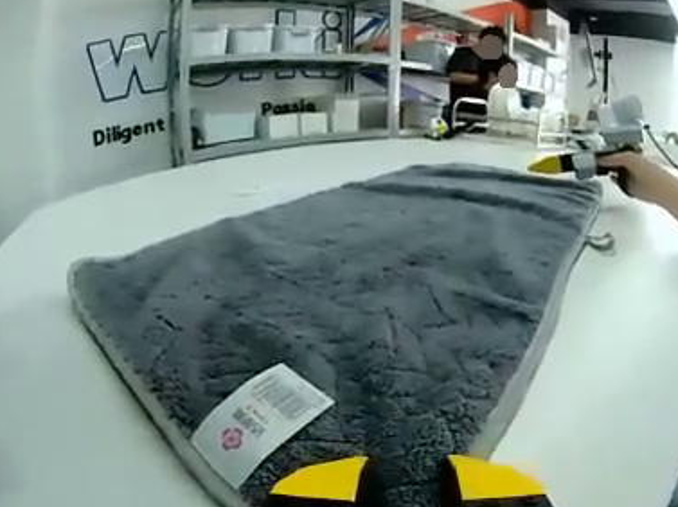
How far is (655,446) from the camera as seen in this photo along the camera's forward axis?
4.07 inches

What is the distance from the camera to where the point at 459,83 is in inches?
107.75

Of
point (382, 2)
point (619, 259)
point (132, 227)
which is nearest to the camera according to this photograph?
point (619, 259)

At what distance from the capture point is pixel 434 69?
2.909 meters

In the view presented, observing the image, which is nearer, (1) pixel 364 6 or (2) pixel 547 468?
(2) pixel 547 468

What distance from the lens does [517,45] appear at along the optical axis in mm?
3800

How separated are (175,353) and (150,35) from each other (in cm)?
285.8

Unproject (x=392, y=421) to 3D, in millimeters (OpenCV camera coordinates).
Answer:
(19, 63, 133)

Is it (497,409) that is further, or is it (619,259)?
(619,259)

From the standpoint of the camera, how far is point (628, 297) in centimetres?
22.5

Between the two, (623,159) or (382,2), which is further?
(382,2)

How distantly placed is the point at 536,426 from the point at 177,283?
25.3cm

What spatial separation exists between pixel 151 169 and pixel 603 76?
310.6 cm

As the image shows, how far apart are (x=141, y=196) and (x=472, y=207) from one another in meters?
0.597

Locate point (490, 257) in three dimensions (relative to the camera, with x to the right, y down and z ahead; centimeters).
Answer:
(11.7, 0.2, 28.2)

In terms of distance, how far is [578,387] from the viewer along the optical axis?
14.9cm

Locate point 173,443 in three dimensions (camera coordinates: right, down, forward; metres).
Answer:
(-0.071, 0.074, 0.132)

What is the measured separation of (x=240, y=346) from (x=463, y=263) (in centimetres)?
17.2

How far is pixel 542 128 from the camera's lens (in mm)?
1229

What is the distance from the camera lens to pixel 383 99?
3068mm

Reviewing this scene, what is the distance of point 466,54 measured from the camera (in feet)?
8.915

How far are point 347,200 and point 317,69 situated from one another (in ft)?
9.508

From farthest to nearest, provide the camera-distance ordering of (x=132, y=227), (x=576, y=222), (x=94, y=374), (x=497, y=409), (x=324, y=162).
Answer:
1. (x=324, y=162)
2. (x=132, y=227)
3. (x=576, y=222)
4. (x=94, y=374)
5. (x=497, y=409)
